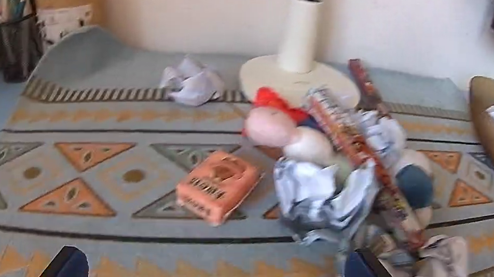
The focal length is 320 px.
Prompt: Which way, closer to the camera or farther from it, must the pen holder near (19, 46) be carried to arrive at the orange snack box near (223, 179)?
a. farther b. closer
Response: b

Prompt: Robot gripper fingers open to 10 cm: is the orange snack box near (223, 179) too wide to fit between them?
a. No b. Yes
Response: a

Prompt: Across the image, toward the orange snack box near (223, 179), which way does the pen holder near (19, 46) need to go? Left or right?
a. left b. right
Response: b

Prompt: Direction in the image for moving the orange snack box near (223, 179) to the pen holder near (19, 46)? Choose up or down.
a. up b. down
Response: a

